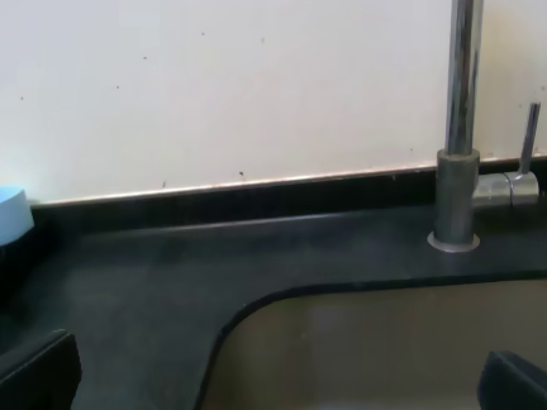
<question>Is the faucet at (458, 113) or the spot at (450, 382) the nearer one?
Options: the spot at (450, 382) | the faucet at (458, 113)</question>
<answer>the spot at (450, 382)</answer>
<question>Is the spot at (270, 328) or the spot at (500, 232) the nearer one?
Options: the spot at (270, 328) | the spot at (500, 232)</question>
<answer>the spot at (270, 328)</answer>
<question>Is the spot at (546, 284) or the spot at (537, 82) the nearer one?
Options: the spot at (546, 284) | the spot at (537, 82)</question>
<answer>the spot at (546, 284)</answer>
